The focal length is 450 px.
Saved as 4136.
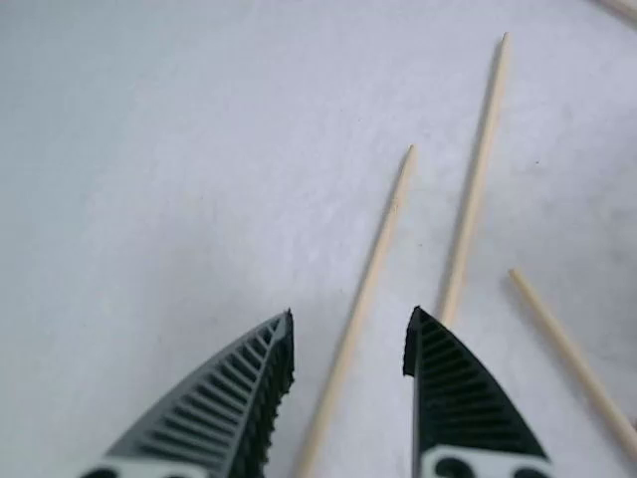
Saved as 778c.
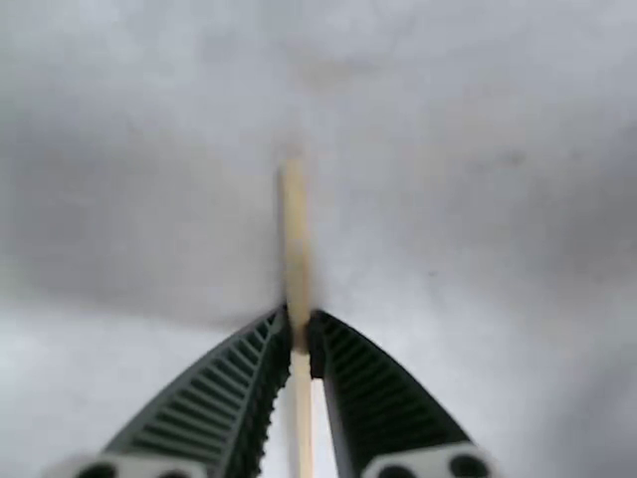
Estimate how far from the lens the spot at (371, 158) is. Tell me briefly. Maybe 9.2 centimeters.
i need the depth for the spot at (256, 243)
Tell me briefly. 10.5 centimeters, roughly.
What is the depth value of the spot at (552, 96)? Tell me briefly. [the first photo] Close to 21.8 centimeters.
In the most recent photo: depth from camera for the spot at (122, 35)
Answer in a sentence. It's roughly 7.8 centimeters from the lens.
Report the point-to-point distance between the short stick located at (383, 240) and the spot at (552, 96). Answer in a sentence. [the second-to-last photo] They're about 10.9 centimeters apart.
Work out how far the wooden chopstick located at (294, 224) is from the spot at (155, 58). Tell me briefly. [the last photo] Roughly 4.3 centimeters in a straight line.
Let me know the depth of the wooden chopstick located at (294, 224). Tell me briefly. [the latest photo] 10.2 centimeters or so.
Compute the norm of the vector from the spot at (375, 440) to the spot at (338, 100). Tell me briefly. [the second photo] Roughly 6.5 centimeters.
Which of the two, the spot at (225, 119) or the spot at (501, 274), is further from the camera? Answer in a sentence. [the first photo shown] It's the spot at (225, 119).
